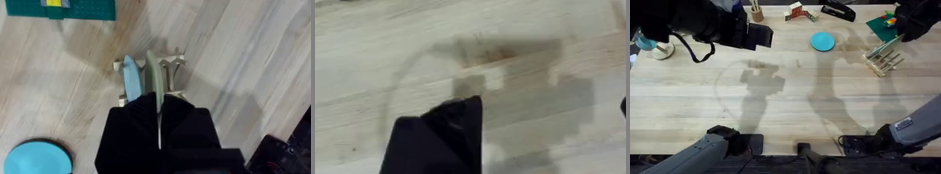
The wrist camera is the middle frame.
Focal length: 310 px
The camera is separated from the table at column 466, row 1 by 43.0 cm.
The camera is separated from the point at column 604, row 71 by 42.6 cm.
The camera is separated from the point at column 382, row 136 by 44.3 cm.
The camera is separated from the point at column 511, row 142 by 43.5 cm.
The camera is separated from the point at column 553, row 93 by 43.0 cm.
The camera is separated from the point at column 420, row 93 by 43.8 cm.
